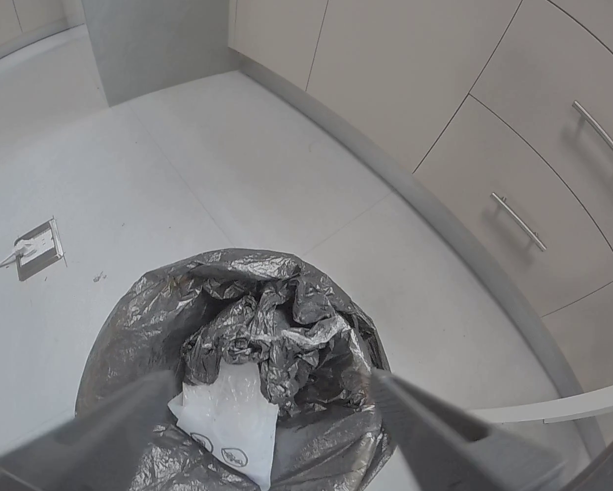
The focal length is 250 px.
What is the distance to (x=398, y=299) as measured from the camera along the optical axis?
1.746 feet

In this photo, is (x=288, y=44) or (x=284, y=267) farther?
(x=288, y=44)

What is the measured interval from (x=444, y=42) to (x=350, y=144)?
15.51 inches

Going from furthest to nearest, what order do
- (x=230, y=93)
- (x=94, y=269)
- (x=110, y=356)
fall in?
1. (x=230, y=93)
2. (x=94, y=269)
3. (x=110, y=356)

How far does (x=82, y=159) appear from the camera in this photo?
1.634 ft

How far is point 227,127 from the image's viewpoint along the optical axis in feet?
2.21

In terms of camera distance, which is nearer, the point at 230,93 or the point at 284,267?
the point at 284,267

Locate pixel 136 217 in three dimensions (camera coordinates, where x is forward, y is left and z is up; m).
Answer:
(0.466, 0.360, 0.061)

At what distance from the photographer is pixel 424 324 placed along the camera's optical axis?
1.702 feet

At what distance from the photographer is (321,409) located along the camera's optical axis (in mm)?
202

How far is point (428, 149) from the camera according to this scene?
0.52 metres

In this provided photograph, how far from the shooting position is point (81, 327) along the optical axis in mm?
334

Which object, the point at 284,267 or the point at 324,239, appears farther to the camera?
the point at 324,239

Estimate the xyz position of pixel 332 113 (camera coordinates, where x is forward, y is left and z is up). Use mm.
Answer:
(698, -83, 382)

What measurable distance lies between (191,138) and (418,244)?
0.66 meters

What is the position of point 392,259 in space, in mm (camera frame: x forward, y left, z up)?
(580, -199, -32)

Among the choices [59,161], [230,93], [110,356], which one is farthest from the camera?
[230,93]

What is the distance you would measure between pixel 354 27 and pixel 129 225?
0.65 meters

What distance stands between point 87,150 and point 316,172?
642 mm

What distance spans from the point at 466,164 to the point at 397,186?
0.769ft

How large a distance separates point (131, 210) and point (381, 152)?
635mm

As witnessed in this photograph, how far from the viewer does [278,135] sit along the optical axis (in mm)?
704

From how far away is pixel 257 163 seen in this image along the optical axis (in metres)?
0.62
